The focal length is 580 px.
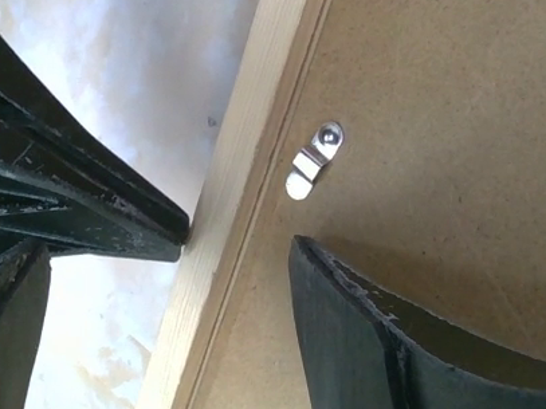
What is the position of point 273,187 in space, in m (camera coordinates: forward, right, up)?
(0.160, -0.001, 0.005)

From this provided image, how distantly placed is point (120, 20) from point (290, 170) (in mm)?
105

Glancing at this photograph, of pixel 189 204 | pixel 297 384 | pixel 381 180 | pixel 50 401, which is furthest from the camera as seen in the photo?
pixel 50 401

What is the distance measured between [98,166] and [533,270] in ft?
0.329

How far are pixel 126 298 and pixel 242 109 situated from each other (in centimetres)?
10.5

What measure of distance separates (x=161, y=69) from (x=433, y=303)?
12.1cm

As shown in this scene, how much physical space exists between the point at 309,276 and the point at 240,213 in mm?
34

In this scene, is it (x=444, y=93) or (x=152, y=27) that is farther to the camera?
(x=152, y=27)

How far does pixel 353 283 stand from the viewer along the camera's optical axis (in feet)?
0.375

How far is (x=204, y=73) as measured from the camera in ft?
0.617

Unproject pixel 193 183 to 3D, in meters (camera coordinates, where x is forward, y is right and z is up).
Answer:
(0.195, -0.027, 0.007)

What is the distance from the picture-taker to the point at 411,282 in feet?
0.454

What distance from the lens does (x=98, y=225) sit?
0.151m

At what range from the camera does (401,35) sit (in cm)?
13.4

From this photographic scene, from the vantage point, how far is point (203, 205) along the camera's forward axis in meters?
0.165

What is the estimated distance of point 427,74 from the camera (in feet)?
0.433

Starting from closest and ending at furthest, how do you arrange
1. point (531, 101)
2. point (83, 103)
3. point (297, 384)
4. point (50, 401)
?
point (531, 101), point (297, 384), point (83, 103), point (50, 401)

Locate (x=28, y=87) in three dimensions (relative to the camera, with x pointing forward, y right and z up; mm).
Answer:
(136, -61, 29)

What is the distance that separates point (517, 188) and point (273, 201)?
0.202 ft

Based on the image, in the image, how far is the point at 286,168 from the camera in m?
0.158

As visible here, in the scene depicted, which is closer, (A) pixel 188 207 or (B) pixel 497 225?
(B) pixel 497 225

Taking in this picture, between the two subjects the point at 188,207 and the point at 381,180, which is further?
the point at 188,207

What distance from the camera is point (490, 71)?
0.124 m
